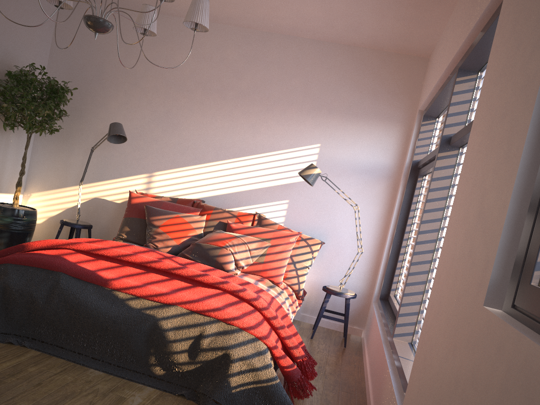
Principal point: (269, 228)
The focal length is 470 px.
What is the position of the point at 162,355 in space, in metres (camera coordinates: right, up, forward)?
(-0.63, -0.75, 2.76)

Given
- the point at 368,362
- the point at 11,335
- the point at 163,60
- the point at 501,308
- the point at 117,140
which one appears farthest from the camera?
the point at 163,60

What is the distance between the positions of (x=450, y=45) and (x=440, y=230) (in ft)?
4.41

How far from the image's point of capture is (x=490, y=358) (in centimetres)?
115

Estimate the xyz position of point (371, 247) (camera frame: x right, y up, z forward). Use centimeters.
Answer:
(105, -20, 482)

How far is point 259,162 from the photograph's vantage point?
5.00 m

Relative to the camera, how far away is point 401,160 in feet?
15.6

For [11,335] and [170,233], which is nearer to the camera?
[11,335]

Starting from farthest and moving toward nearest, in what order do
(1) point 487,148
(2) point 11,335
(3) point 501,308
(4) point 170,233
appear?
(4) point 170,233
(2) point 11,335
(1) point 487,148
(3) point 501,308

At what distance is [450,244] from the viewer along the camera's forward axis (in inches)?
73.4

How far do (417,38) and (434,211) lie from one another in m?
2.03

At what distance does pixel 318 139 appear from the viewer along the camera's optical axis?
16.0 ft

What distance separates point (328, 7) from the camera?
158 inches

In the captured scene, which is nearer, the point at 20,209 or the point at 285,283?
the point at 285,283

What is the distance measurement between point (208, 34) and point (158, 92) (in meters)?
0.83

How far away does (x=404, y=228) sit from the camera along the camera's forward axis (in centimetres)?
452

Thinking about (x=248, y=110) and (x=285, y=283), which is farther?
(x=248, y=110)

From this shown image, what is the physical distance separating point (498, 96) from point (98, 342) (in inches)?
97.4

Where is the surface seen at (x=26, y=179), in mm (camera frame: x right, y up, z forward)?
(-2855, 571, 5477)

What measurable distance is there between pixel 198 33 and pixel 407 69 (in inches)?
88.5

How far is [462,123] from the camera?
3012mm

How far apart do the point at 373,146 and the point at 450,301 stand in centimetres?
335

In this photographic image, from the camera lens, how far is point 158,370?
2771mm
